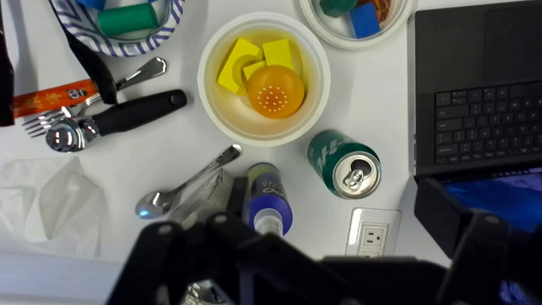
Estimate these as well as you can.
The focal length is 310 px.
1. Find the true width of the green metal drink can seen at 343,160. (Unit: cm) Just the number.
6.2
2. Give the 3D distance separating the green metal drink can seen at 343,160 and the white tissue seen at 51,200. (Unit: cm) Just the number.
36.3
